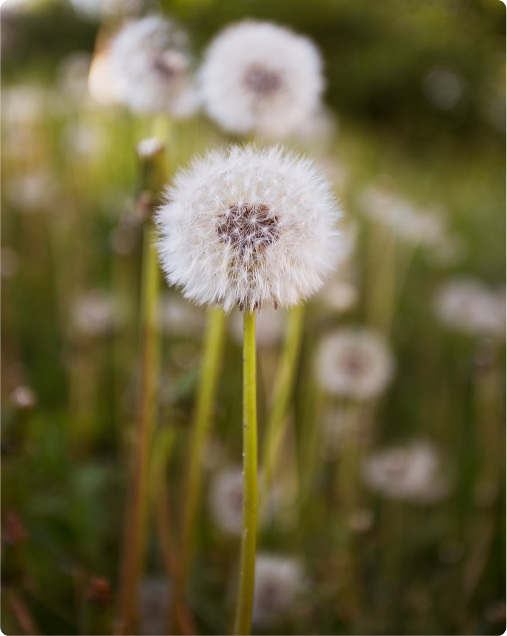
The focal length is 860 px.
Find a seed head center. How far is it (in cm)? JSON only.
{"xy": [249, 229], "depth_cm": 21.7}
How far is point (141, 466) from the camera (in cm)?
28.4
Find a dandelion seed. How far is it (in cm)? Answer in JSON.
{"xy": [249, 229], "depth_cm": 21.7}
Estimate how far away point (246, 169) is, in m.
0.219
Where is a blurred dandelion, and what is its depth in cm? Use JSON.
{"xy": [260, 80], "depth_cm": 29.4}
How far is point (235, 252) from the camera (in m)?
0.216
